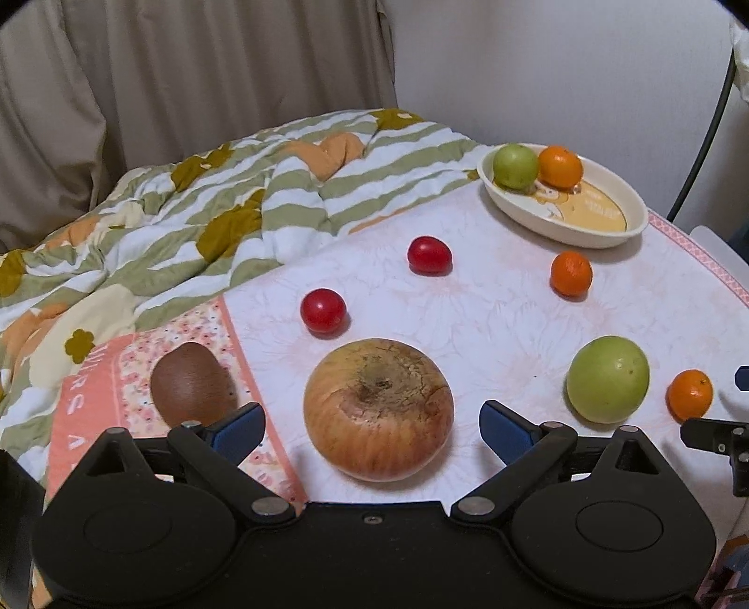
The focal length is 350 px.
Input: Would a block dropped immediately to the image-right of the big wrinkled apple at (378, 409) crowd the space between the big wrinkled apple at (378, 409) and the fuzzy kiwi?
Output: no
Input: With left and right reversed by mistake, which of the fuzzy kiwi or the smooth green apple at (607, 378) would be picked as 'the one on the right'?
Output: the fuzzy kiwi
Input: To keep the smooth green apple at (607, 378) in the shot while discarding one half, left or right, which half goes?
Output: left
